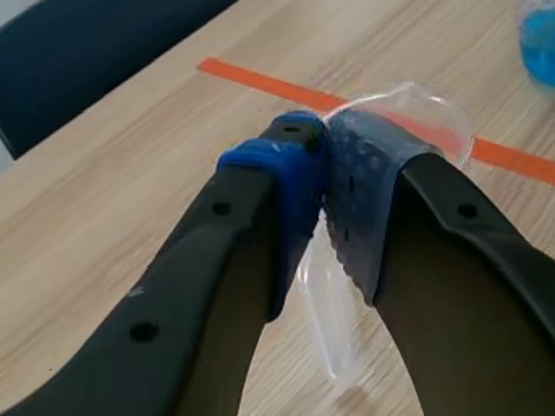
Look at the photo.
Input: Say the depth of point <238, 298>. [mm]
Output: 87 millimetres
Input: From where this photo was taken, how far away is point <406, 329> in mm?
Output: 104 millimetres
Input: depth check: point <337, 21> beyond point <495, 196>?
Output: yes
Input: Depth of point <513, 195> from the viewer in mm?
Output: 399 millimetres
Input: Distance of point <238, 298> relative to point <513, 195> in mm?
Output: 348 millimetres
